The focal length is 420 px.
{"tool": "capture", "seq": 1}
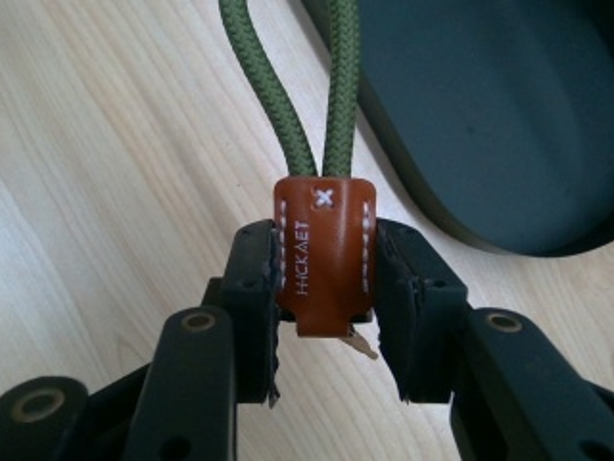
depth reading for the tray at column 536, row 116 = 247 mm
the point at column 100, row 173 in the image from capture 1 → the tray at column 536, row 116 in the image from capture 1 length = 250 mm
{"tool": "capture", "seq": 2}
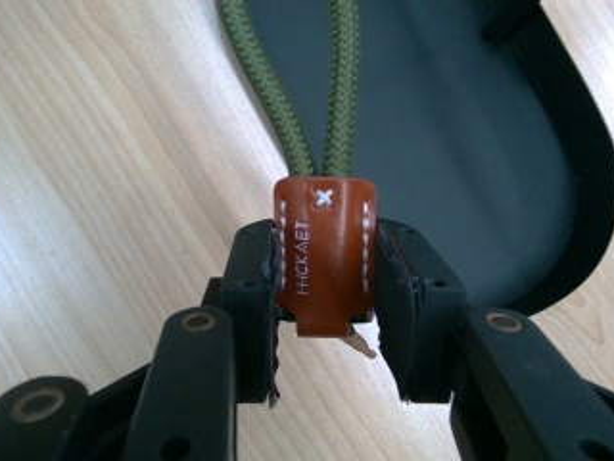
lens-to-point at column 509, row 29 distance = 246 mm
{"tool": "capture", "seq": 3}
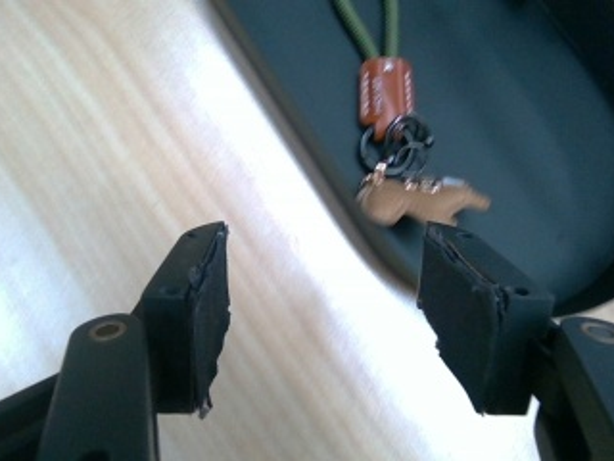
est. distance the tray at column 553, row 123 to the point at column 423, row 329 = 125 mm
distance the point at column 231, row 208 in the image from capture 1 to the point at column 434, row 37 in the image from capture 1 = 154 mm
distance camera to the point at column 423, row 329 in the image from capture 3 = 197 mm
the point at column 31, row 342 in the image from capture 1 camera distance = 217 mm
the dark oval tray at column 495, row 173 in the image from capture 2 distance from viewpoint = 255 mm
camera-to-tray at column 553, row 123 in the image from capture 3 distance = 217 mm
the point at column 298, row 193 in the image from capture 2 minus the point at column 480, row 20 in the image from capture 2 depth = -166 mm
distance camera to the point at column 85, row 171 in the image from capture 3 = 199 mm
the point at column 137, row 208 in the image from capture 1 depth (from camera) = 225 mm
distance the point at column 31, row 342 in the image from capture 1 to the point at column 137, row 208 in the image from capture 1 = 92 mm
